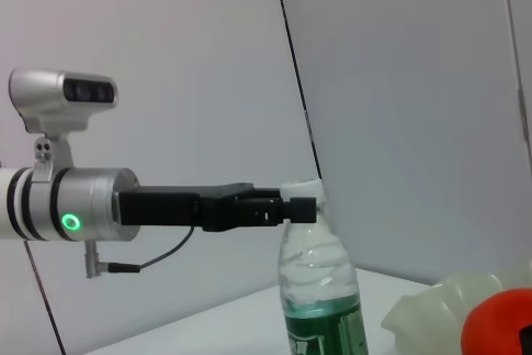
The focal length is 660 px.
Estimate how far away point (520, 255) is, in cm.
66.6
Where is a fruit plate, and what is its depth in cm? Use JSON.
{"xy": [426, 321], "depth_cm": 59.1}
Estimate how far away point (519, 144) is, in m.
0.618
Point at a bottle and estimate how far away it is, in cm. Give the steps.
Position in the image: (318, 283)
Edge pixels: (283, 310), (358, 298)
Size in pixels = √((358 - 283)² + (310 - 298)²) = 76 px
Actual size ≈ 5.8 cm
Depth = focal length × actual size / size in pixels = 660 × 5.8 / 76 = 50.4 cm
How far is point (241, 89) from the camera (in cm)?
89.2
